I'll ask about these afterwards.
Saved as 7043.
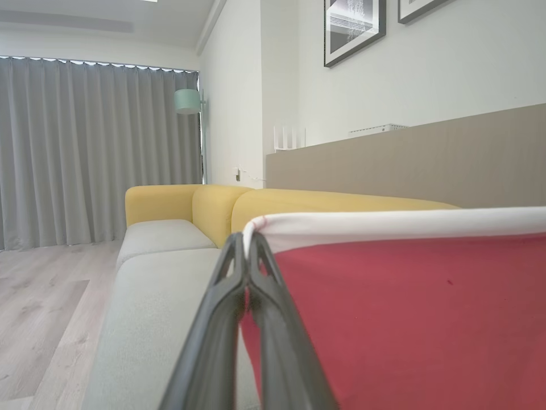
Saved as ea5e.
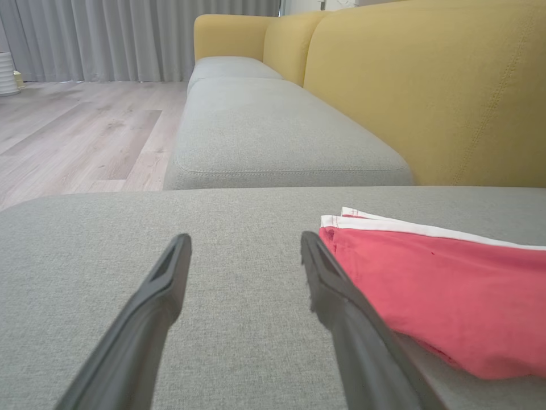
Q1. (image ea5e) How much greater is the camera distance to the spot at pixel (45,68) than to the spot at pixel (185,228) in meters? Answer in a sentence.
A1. The spot at pixel (45,68) sits deeper in the scene than the spot at pixel (185,228), by 2.66 m.

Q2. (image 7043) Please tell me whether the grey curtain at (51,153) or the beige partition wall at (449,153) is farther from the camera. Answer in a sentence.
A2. Of the pair the grey curtain at (51,153) and the beige partition wall at (449,153), the one farther out is the grey curtain.

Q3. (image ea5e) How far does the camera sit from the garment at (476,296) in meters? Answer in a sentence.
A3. Looking through the camera, the garment at (476,296) is about 0.23 m away.

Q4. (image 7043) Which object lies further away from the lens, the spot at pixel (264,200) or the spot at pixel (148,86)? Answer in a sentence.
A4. Of the spot at pixel (264,200) and the spot at pixel (148,86), the one sitting further away is the spot at pixel (148,86).

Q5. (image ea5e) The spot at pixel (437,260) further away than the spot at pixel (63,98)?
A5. no

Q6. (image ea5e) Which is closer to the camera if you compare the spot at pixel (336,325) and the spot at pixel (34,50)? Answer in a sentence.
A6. Between the spot at pixel (336,325) and the spot at pixel (34,50), the one more in the foreground is the spot at pixel (336,325).

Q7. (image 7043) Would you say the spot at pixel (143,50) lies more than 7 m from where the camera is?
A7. no

